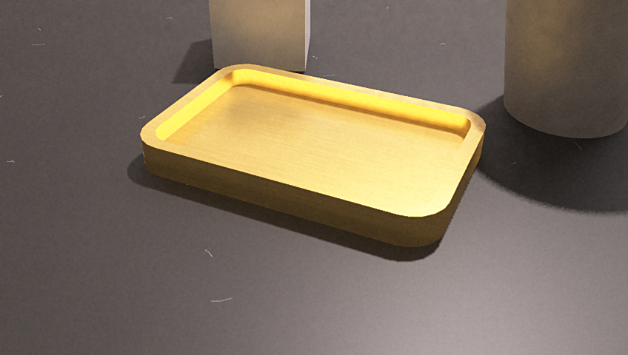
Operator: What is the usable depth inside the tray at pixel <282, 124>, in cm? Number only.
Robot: 0.8
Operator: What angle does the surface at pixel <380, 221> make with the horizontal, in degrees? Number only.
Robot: 90
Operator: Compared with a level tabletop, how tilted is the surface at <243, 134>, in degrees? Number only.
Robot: 0
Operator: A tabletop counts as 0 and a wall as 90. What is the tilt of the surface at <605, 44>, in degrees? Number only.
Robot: 82
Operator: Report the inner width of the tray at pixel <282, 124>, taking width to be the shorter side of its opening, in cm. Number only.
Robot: 7.4
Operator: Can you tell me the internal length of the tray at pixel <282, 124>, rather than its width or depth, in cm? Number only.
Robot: 11.9
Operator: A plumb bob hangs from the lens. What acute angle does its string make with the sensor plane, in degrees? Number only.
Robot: 34
